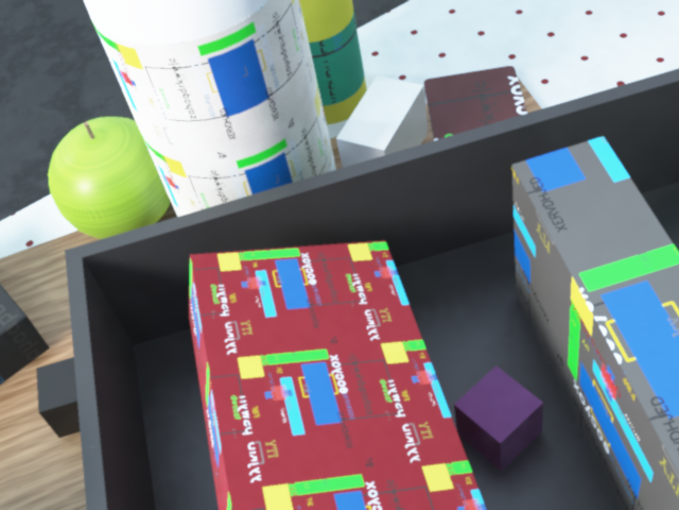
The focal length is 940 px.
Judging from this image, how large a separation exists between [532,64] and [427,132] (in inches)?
3.27

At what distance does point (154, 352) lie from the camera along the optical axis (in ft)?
1.533

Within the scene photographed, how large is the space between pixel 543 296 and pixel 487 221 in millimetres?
77

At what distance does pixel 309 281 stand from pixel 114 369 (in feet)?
0.320

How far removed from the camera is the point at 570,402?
0.413m

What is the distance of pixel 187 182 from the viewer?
0.440 m

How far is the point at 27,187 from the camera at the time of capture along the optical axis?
166.9cm

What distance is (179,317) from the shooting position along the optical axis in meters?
0.464

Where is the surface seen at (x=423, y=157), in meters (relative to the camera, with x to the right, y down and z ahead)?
(0.038, -0.044, 0.423)

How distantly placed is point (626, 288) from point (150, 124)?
0.215 meters

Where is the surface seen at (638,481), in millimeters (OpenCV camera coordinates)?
(108, 82, 344)

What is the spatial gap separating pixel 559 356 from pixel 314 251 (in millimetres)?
115

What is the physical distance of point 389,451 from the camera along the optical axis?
13.28 inches

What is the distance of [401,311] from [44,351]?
0.659 ft

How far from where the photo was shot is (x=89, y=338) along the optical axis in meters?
0.387

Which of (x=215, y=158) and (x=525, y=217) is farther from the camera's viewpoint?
(x=215, y=158)

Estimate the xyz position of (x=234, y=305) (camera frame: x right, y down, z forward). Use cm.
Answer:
(-4.2, 2.0, 37.9)

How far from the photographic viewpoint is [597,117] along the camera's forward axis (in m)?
0.433

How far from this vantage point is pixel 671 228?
0.467 meters
